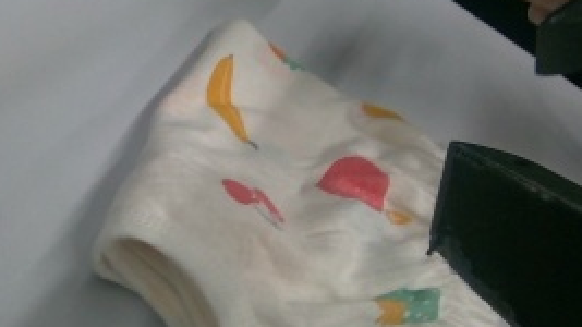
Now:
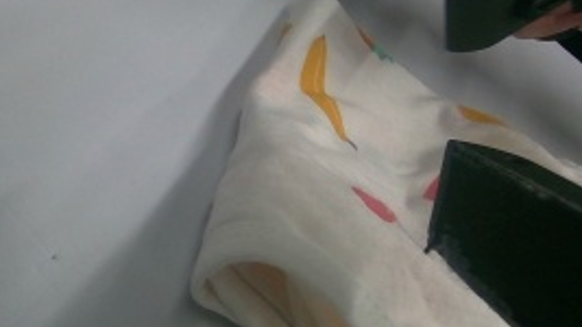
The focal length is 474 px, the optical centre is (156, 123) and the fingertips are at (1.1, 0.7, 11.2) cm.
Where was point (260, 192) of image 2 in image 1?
[139, 186]
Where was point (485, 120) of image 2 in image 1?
[383, 115]
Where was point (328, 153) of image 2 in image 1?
[217, 154]
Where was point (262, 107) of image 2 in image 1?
[162, 120]
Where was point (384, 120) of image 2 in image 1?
[291, 122]
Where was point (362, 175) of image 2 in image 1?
[254, 170]
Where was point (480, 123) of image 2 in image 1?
[378, 118]
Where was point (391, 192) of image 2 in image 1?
[285, 183]
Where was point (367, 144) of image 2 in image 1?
[269, 144]
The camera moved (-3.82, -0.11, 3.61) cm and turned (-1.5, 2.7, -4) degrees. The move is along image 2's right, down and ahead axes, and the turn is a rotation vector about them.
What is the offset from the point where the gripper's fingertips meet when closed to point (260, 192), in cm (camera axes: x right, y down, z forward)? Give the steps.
In image 1: (139, 186)
Lens distortion: small
Without the rotation = (139, 186) rotated by (1.5, -2.7, 4) degrees = (113, 171)
Shift in x = 113 - 260 = -147 px
Pixels from centre = 113 - 156 = -43 px
Depth = (focal length * move right - pixels from centre * move ahead) / shift = (474 * (-3.82) - (-43) * 3.61) / (-147) = (-1810.68 - (-155.23)) / (-147) = -1655.45 / (-147) = 11.3 cm
Right of the camera = (x - centre x) * depth / focal length = (260 - 156) * 11.3 / 474 = 2.5 cm
Down from the camera = (y - centre y) * depth / focal length = (192 - 123) * 11.3 / 474 = 1.6 cm
Offset = (right, down, depth) - fingertips = (2.5, 1.6, 11.3) - (1.1, 0.7, 11.2) = (1.4, 0.9, 0.1) cm
If I closed now, would that point be between the fingertips? yes
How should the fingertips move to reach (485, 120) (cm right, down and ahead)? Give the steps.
In image 1: (383, 115)
Lens distortion: small
Without the rotation = (383, 115) rotated by (1.5, -2.7, 4) degrees = (357, 118)
Shift in x = 357 - 485 = -128 px
Pixels from centre = 357 - 156 = 201 px
Depth = (focal length * move right - pixels from centre * move ahead) / shift = (474 * (-3.82) - 201 * 3.61) / (-128) = (-1810.68 - 725.61) / (-128) = -2536.29 / (-128) = 19.8 cm
Right of the camera ~ 13.9 cm
Down from the camera ~ -0.1 cm
Offset = (right, down, depth) - fingertips = (13.9, -0.1, 19.8) - (1.1, 0.7, 11.2) = (12.8, -0.8, 8.6) cm
If I closed now, would that point be between the fingertips? no
